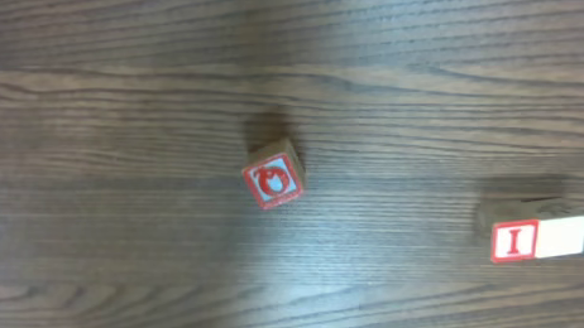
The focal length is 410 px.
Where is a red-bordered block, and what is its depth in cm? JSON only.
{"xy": [513, 235], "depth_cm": 26.8}
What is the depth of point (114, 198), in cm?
28.6
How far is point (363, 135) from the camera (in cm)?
26.8
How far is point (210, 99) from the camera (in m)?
0.255
